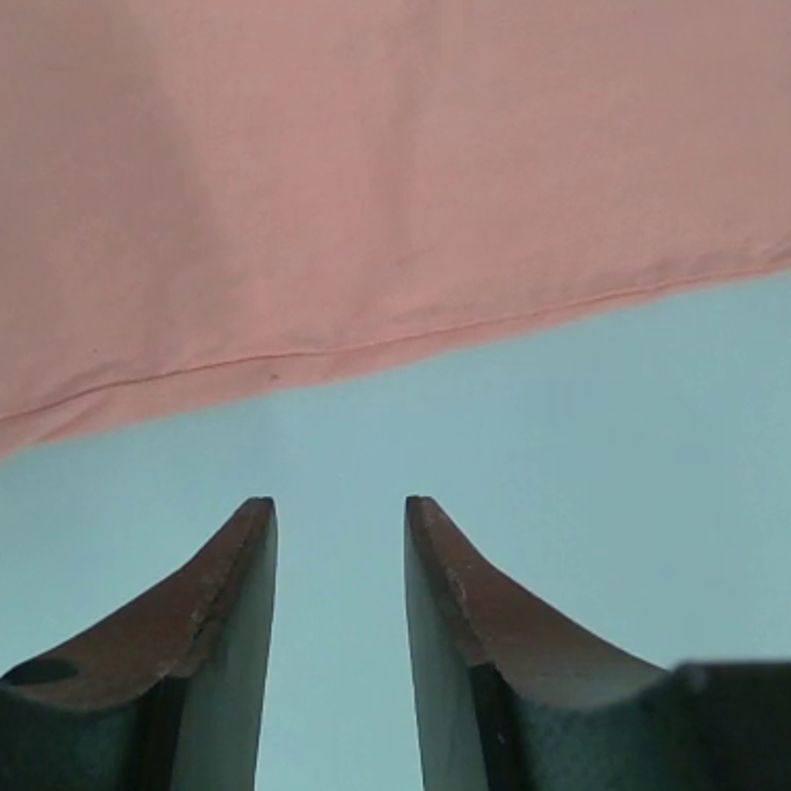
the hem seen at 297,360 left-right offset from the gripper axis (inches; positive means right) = -0.6
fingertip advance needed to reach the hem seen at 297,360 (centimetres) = 11.0
